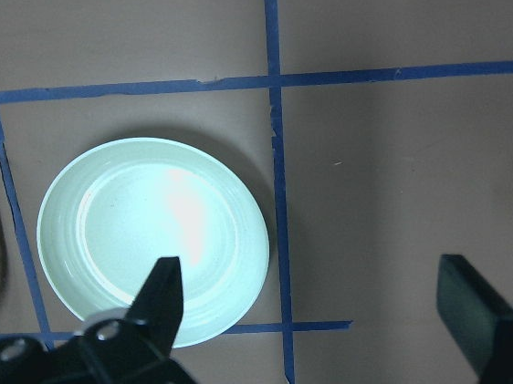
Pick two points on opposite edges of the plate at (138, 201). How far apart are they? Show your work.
Physical size ≈ 19.6 cm
Edges: (41, 205), (266, 270)
Size in the image = √((266 − 41)² + (270 − 205)²) = 234 px
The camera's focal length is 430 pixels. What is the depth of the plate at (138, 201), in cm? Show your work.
Distance from the camera = focal length × physical size / size in the image = 430 × 19.6 / 234 = 36.0 cm
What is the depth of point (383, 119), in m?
0.356
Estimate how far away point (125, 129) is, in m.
0.361
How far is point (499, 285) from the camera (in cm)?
40.0
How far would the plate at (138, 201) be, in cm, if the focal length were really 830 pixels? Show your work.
Distance from the camera = focal length × physical size / size in the image = 830 × 19.6 / 234 = 69.5 cm
